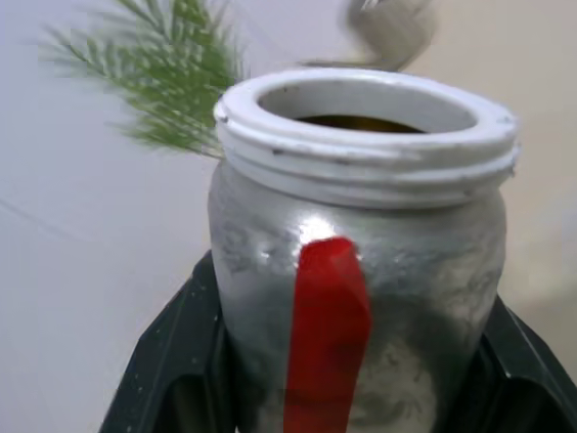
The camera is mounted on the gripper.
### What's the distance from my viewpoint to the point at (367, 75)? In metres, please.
approx. 0.067 metres

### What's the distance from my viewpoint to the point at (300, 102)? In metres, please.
approx. 0.066 metres

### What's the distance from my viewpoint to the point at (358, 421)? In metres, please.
approx. 0.059 metres

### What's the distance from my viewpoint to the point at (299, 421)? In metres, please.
approx. 0.060 metres

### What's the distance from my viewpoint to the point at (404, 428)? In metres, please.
approx. 0.061 metres

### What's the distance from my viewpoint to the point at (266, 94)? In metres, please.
approx. 0.063 metres

